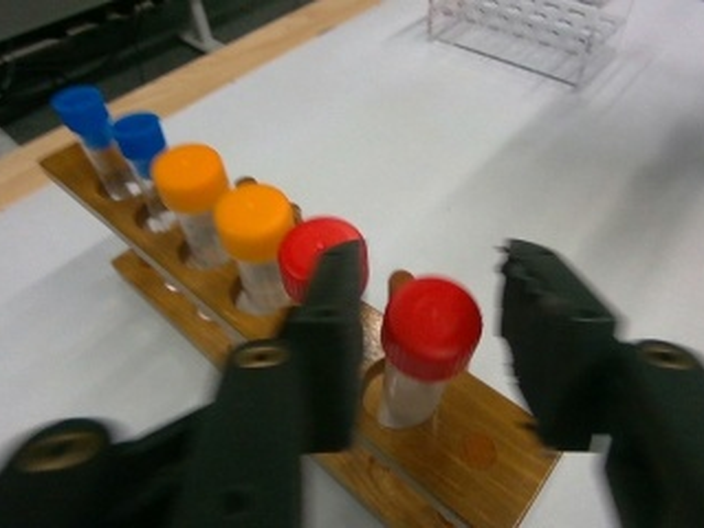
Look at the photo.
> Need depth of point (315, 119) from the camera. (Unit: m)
~0.38 m
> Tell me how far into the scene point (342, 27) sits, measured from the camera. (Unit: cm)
~48 cm
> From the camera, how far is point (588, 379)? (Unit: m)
~0.07 m
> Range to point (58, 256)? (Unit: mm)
~303 mm
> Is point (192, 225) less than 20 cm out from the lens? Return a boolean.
true
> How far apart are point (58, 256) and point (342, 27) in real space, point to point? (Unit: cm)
~34 cm
